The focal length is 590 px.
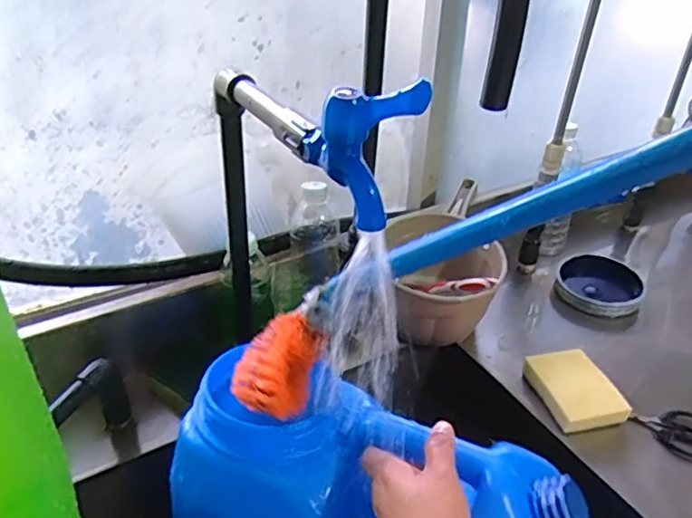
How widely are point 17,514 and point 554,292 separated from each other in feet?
2.346

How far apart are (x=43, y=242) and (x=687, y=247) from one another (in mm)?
1159

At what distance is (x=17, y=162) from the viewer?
66.1 centimetres

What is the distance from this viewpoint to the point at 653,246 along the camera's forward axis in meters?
1.006

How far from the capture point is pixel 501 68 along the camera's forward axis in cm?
40.1

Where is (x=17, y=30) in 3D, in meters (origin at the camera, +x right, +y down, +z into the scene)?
(-0.334, -0.233, 0.598)

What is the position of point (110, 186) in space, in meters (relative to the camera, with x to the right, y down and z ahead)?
(-0.291, -0.090, 0.724)

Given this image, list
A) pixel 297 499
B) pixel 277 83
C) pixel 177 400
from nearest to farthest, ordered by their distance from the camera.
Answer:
pixel 297 499, pixel 177 400, pixel 277 83

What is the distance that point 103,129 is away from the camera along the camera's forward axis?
2.247ft

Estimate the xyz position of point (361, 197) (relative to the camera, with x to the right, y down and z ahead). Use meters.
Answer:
(0.010, -0.039, 0.374)

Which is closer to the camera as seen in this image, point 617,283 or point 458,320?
point 458,320

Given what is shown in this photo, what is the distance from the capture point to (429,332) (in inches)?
28.94

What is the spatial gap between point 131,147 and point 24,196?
0.437 ft

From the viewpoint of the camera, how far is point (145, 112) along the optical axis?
0.699 meters

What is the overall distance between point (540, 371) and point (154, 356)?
46.7cm

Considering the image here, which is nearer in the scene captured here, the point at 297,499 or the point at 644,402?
the point at 297,499

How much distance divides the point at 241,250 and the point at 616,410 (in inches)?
17.30

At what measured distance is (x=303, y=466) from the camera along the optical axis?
0.450m

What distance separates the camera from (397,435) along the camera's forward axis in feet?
1.491

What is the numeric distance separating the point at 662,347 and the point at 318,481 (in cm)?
55.5

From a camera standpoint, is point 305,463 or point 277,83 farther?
point 277,83

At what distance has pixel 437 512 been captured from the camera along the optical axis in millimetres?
368

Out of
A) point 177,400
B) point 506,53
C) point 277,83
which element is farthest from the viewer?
point 277,83
